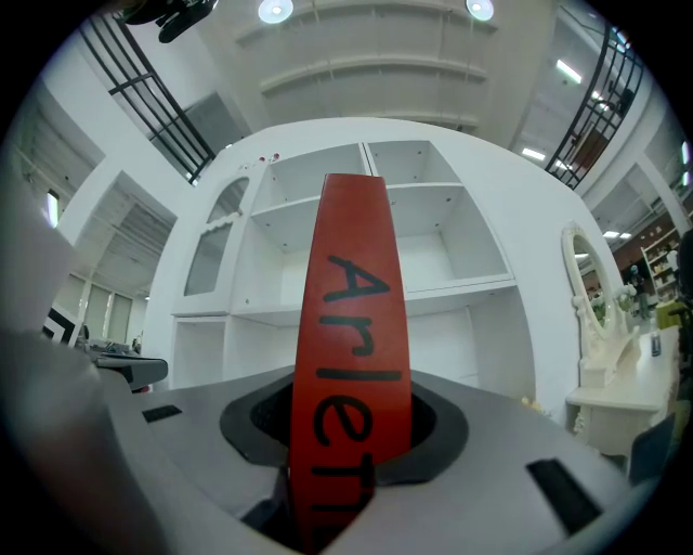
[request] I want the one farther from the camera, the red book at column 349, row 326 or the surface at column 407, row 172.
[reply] the surface at column 407, row 172
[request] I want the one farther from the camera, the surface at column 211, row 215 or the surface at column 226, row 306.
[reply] the surface at column 211, row 215
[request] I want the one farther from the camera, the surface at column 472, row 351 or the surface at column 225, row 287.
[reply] the surface at column 472, row 351
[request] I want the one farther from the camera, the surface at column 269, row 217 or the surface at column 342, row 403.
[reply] the surface at column 269, row 217
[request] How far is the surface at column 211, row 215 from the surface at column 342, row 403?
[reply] around 78.0 centimetres
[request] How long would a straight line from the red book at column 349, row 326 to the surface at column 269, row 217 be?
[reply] around 54.3 centimetres
